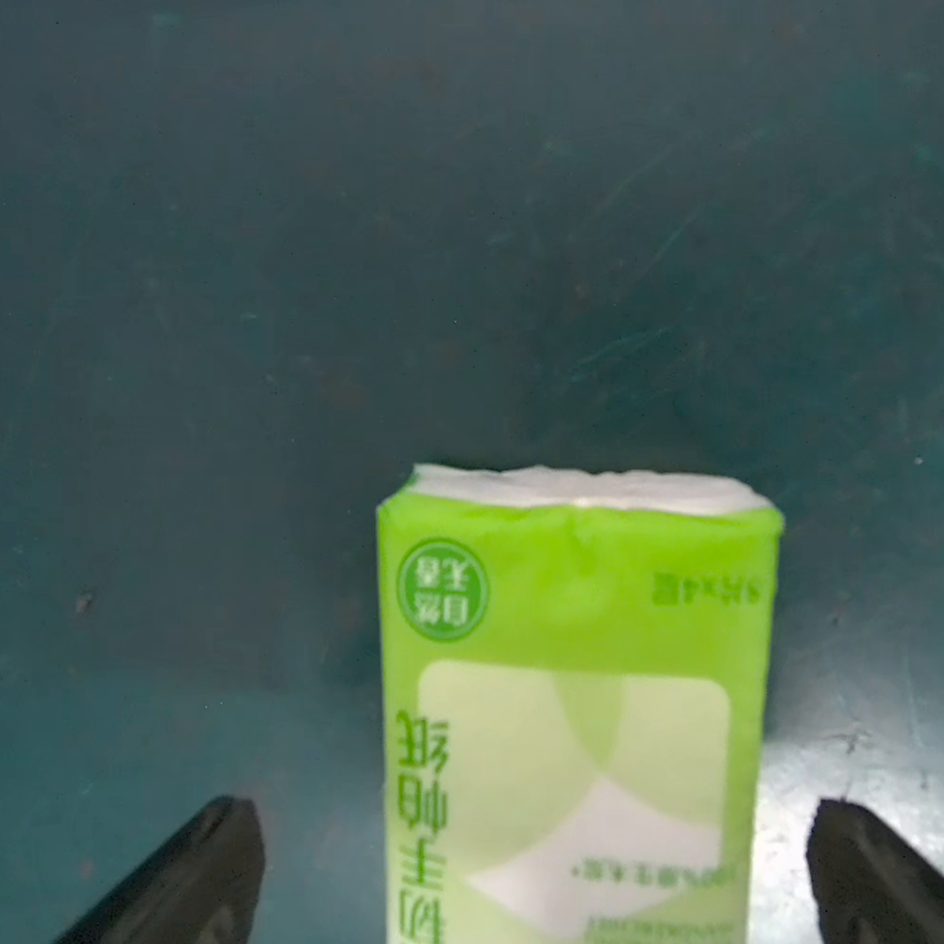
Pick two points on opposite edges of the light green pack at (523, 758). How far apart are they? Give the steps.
True span ≈ 4.7 cm
Edge pixels: (387, 749), (756, 774)
Span in pixels = √((756 − 387)² + (774 − 749)²) = 370 px
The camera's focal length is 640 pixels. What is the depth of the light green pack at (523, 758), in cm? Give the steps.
Depth = focal length × true span ÷ span in pixels = 640 × 4.7 ÷ 370 = 8.1 cm
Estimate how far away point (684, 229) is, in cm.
9.6
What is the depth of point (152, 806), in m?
0.120
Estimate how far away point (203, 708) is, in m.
0.116
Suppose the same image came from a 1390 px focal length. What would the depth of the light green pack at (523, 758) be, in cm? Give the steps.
Depth = focal length × true span ÷ span in pixels = 1390 × 4.7 ÷ 370 = 17.7 cm
